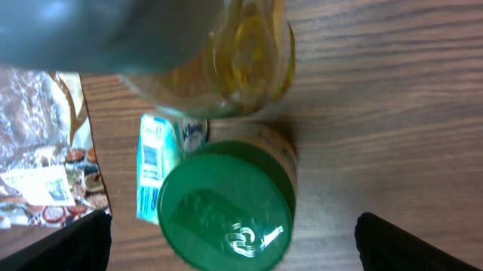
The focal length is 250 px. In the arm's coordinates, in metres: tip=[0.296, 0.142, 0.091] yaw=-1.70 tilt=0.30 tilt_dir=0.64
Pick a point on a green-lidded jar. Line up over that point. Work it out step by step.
Green-lidded jar: at (227, 199)
Going straight down, the gripper lands at: (246, 205)
Gap right in the picture: about -0.008 m
Gap up in the picture: about 0.001 m
Picture right, in the arm's axes = (cos(yaw), sin(yaw)) = (cos(-1.70), sin(-1.70)) = (-0.129, -0.992)
Picture up, in the arm's axes = (-sin(yaw), cos(yaw)) = (0.992, -0.129)
Move = gap right * picture right + gap up * picture up = -0.008 * (-0.129, -0.992) + 0.001 * (0.992, -0.129) = (0.002, 0.008) m
Goal = tip + move = (0.296, 0.142) + (0.002, 0.008) = (0.298, 0.150) m
Length of the move = sqrt(0.002^2 + 0.008^2) = 0.008 m
Lined up already (within 0.02 m)? 0.008 < 0.02, so yes
